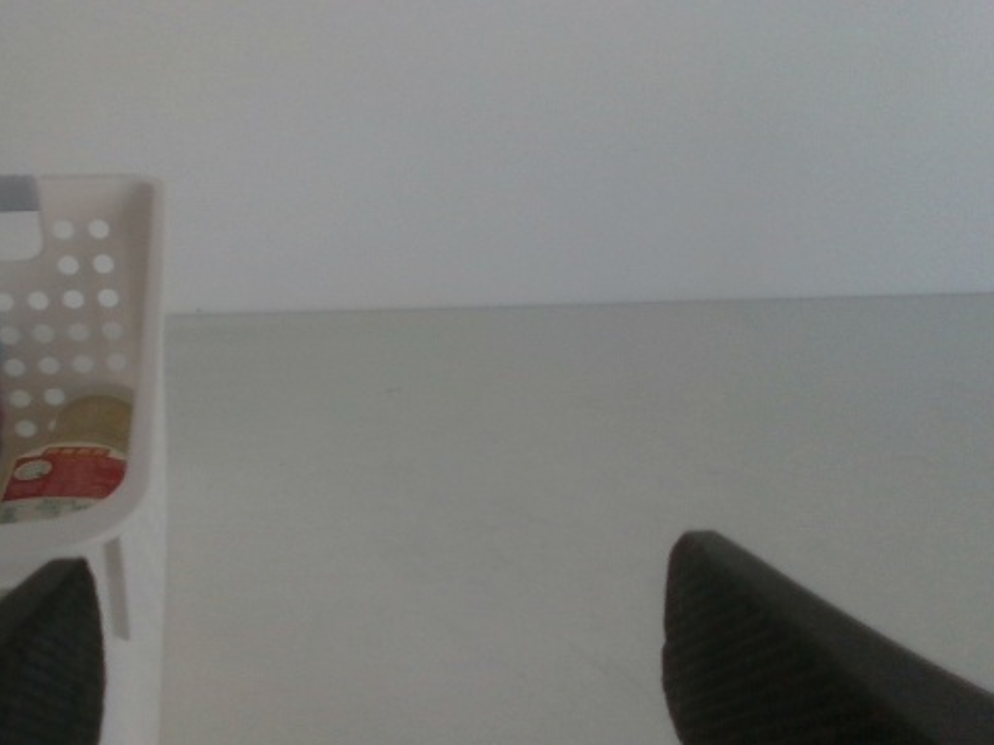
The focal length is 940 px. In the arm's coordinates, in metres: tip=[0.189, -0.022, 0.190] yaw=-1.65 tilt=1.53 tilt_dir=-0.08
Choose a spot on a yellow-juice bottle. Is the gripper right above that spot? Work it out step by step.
Yellow-juice bottle: pixel (71, 460)
Where the gripper would land: below the image
Gap right in the image ≈ -0.114 m
Gap up in the image ≈ 0.229 m
Image right, in the arm's axes = (cos(yaw), sin(yaw)) = (cos(-1.65), sin(-1.65)) = (-0.079, -0.997)
Image up, in the arm's axes = (-sin(yaw), cos(yaw)) = (0.997, -0.079)
Move = gap right * image right + gap up * image up = -0.114 * (-0.079, -0.997) + 0.229 * (0.997, -0.079) = (0.237, 0.096) m
Target = tip + move = (0.189, -0.022) + (0.237, 0.096) = (0.426, 0.074) m
Length of the move = sqrt(0.237^2 + 0.096^2) = 0.256 m
Lined up (within 0.02 m)? 0.256 >= 0.02, so no
